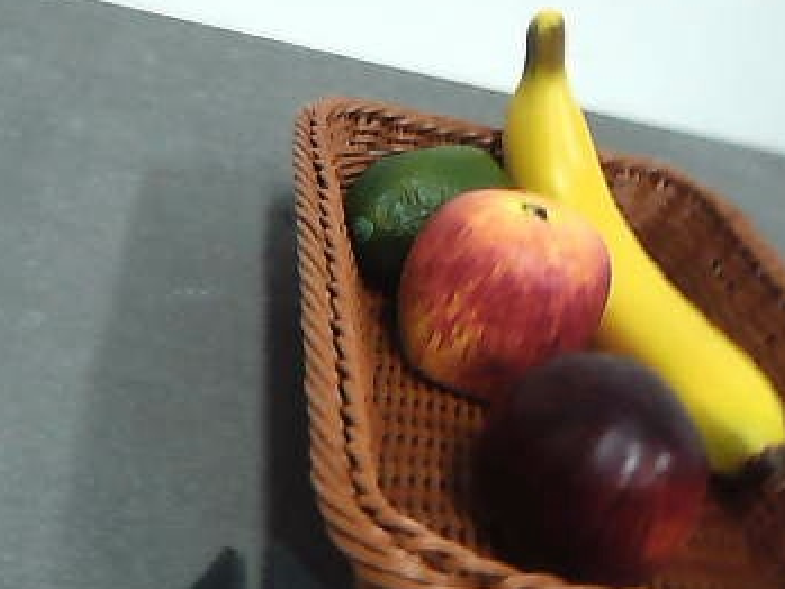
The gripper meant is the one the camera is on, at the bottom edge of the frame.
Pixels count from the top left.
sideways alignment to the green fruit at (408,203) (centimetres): right by 5.7
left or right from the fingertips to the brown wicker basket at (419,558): right
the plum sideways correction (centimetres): right by 9.0
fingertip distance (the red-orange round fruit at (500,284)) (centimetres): 22.5
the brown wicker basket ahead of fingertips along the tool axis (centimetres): 8.2
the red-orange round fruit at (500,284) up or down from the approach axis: down
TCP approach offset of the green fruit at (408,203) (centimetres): 27.7
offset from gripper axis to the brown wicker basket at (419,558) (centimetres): right by 3.4, down by 5.1
